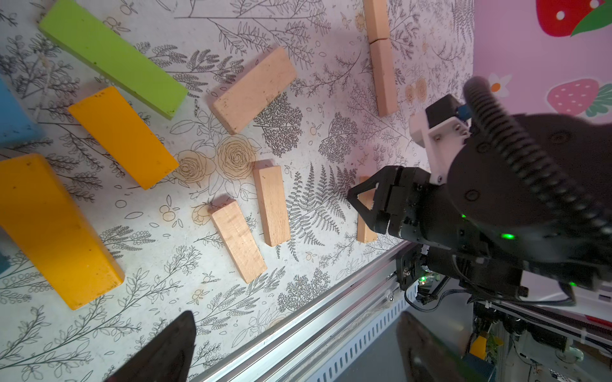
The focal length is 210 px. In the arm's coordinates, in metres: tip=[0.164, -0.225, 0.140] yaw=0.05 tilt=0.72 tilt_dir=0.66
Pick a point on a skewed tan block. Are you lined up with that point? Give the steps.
Skewed tan block: pixel (228, 218)
Going straight down, the gripper lands at: (217, 246)
Offset right in the image ≈ 0.006 m
Offset up in the image ≈ 0.027 m
Image right, in the arm's axes = (cos(yaw), sin(yaw)) = (cos(0.05), sin(0.05)) = (0.999, 0.050)
Image up, in the arm's axes = (-sin(yaw), cos(yaw)) = (-0.050, 0.999)
Move = offset right × image right + offset up × image up = 0.006 × (0.999, 0.050) + 0.027 × (-0.050, 0.999) = (0.005, 0.027) m
New position = tip + move = (0.164, -0.225) + (0.005, 0.027) = (0.169, -0.198) m
Length of the move = √(0.005² + 0.027²) = 0.027 m
Lined up (within 0.02 m)? 0.027 ≥ 0.02, so no
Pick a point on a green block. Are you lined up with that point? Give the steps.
Green block: pixel (69, 24)
Going straight down, the gripper lands at: (217, 246)
Offset right in the image ≈ -0.085 m
Offset up in the image ≈ 0.145 m
Image right, in the arm's axes = (cos(yaw), sin(yaw)) = (cos(0.05), sin(0.05)) = (0.999, 0.050)
Image up, in the arm's axes = (-sin(yaw), cos(yaw)) = (-0.050, 0.999)
Move = offset right × image right + offset up × image up = -0.085 × (0.999, 0.050) + 0.145 × (-0.050, 0.999) = (-0.092, 0.141) m
New position = tip + move = (0.164, -0.225) + (-0.092, 0.141) = (0.072, -0.084) m
Length of the move = √((-0.092)² + 0.141²) = 0.168 m
Lined up (within 0.02 m)? 0.168 ≥ 0.02, so no
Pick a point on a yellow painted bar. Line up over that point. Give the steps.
Yellow painted bar: pixel (105, 113)
Going straight down, the gripper lands at: (217, 246)
Offset right in the image ≈ -0.071 m
Offset up in the image ≈ 0.099 m
Image right, in the arm's axes = (cos(yaw), sin(yaw)) = (cos(0.05), sin(0.05)) = (0.999, 0.050)
Image up, in the arm's axes = (-sin(yaw), cos(yaw)) = (-0.050, 0.999)
Move = offset right × image right + offset up × image up = -0.071 × (0.999, 0.050) + 0.099 × (-0.050, 0.999) = (-0.076, 0.095) m
New position = tip + move = (0.164, -0.225) + (-0.076, 0.095) = (0.088, -0.130) m
Length of the move = √((-0.076)² + 0.095²) = 0.122 m
Lined up already (within 0.02 m)? 0.122 ≥ 0.02, so no
